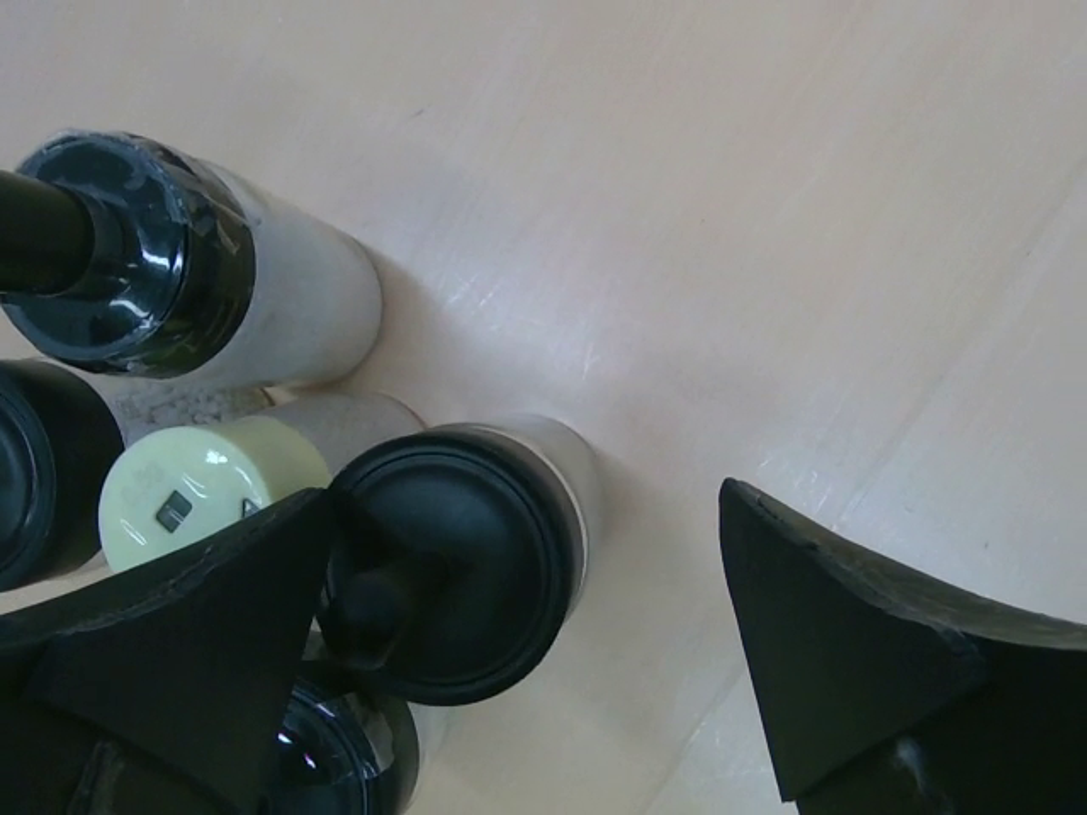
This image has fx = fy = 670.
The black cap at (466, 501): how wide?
5.3 cm

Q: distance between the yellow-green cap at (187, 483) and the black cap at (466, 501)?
6.9 cm

